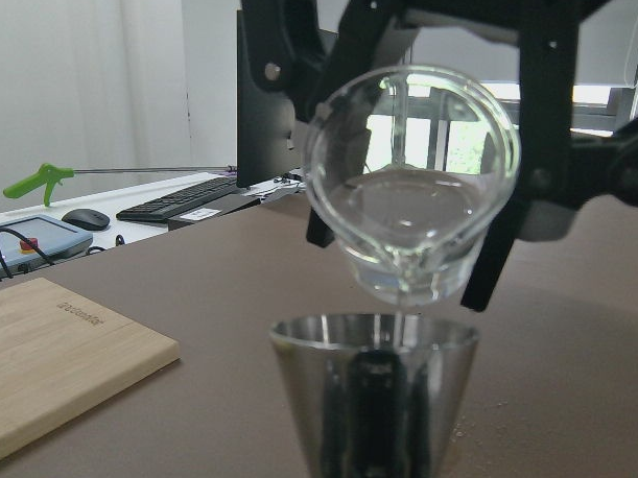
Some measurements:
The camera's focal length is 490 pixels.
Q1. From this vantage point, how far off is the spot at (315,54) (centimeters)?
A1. Approximately 18.5 cm.

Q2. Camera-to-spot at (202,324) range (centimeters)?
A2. Looks like 50.2 cm.

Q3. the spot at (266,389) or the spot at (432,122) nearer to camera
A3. That would be the spot at (432,122).

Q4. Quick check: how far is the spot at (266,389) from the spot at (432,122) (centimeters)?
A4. My estimate is 32.3 cm.

